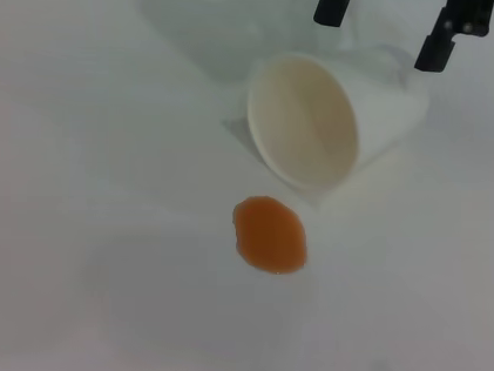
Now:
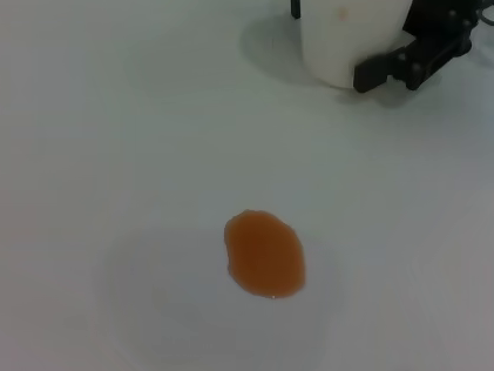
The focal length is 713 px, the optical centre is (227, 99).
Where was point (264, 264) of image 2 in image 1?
[269, 244]
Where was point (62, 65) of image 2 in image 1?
[80, 57]
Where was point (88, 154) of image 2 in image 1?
[106, 140]
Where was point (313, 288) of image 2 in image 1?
[314, 265]
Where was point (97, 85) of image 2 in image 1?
[113, 77]
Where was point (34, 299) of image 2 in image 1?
[61, 270]
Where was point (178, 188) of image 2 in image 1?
[190, 173]
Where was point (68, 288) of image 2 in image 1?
[91, 260]
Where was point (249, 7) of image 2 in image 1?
[253, 7]
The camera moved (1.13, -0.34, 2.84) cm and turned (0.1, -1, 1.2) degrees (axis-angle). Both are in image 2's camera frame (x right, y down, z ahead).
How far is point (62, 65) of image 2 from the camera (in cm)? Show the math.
In image 1: (80, 57)
Lens distortion: small
Corrected for the turn = (80, 57) rotated by (-0.1, 1, -1.2) degrees = (92, 61)
Parallax in x = 92 − 62 = 30 px
Pixels from centre = 92 − 227 = -135 px
Depth = (focal length × move right − pixels from centre × move ahead) ÷ parallax = (713 × 1.13 − (-135) × 2.84) ÷ 30 = (805.69 − (-383.4)) ÷ 30 = 1189.09 ÷ 30 = 39.6 cm
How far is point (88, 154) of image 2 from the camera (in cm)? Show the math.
In image 1: (106, 140)
Lens distortion: small
Corrected for the turn = (106, 140) rotated by (-0.1, 1, -1.2) degrees = (120, 144)
Parallax in x = 120 − 88 = 32 px
Pixels from centre = 120 − 227 = -107 px
Depth = (focal length × move right − pixels from centre × move ahead) ÷ parallax = (713 × 1.13 − (-107) × 2.84) ÷ 32 = (805.69 − (-303.88)) ÷ 32 = 1109.57 ÷ 32 = 34.7 cm
